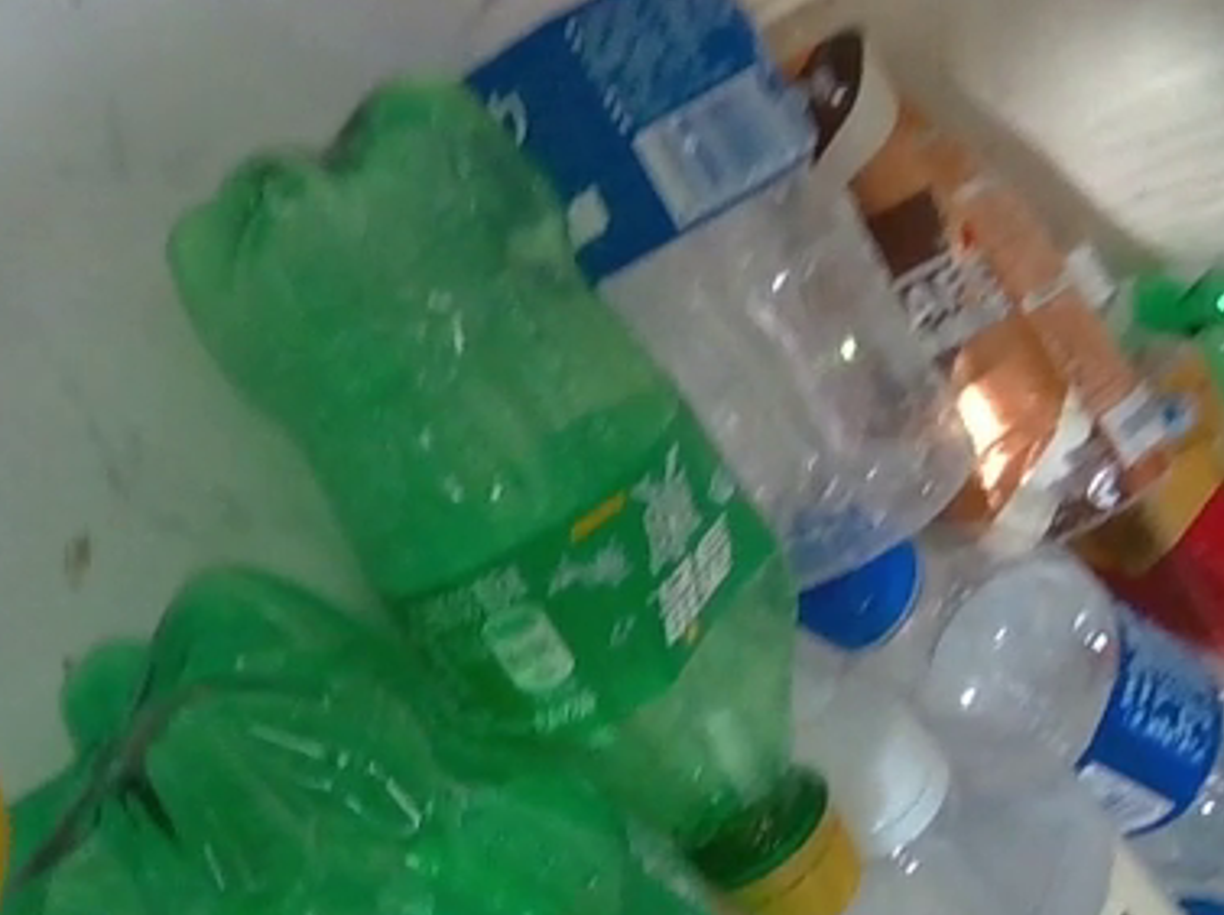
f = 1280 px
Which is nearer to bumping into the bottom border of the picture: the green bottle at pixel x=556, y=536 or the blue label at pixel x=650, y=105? The green bottle
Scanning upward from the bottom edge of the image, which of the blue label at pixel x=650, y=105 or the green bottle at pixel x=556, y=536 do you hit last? The blue label
